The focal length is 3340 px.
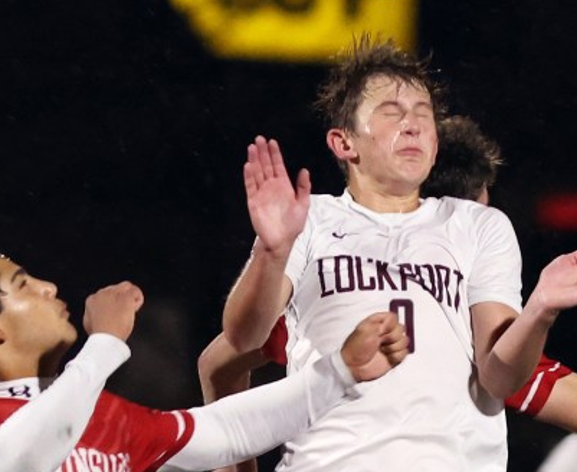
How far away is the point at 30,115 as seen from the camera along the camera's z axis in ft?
98.8

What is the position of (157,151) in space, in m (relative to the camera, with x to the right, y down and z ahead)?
(-1.18, -0.76, 30.15)

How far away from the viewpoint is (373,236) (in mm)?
8078

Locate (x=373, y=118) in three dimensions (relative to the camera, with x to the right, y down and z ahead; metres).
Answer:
(0.21, -0.29, 8.22)

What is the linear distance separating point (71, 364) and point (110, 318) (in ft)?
0.87

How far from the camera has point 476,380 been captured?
25.8 ft

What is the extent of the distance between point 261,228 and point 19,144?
22.6 metres

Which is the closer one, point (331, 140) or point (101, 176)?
point (331, 140)

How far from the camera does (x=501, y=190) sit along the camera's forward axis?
2983 cm

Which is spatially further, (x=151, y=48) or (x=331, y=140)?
(x=151, y=48)

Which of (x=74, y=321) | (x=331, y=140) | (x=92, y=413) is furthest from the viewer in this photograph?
(x=74, y=321)

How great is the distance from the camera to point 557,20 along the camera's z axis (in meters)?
34.1

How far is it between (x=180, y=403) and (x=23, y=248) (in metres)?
4.22

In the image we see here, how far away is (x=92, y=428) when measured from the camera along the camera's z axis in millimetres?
7167

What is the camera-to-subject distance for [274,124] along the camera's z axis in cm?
2868

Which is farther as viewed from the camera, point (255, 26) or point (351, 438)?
point (255, 26)

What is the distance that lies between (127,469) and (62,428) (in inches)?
30.2

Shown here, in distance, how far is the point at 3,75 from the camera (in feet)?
102

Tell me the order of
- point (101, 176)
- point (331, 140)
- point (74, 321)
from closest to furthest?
point (331, 140) → point (74, 321) → point (101, 176)

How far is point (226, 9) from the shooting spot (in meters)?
25.8

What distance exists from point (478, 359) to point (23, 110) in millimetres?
22558

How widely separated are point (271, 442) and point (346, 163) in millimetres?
1257

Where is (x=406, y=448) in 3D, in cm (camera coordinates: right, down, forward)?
(27, 49, 769)
